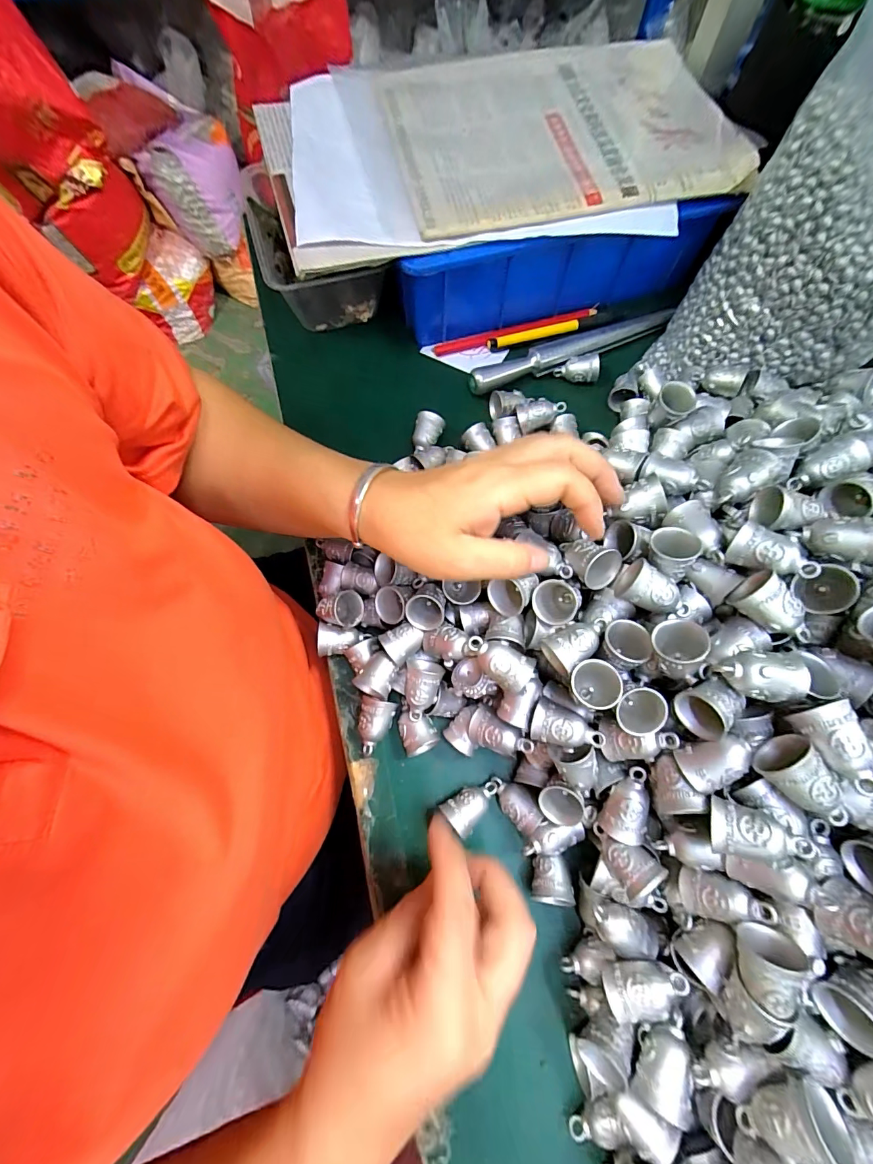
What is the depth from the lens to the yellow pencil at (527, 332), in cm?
39.8
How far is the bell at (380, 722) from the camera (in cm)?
28.5
